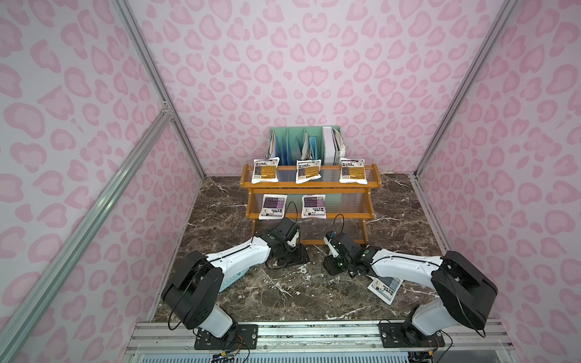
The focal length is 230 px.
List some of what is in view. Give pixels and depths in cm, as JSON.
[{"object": "green file organizer", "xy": [326, 144], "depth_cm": 97.6}]
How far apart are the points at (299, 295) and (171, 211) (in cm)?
66.3
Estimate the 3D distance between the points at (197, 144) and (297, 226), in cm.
73.1
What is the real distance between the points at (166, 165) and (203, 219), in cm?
28.5
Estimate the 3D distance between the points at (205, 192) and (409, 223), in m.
1.010
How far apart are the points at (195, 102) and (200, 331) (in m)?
0.878
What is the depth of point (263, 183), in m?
0.801
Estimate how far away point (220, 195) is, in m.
1.155
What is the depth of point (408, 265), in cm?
53.5
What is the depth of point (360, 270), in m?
0.649
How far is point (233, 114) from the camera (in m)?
1.013
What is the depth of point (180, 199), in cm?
107.5
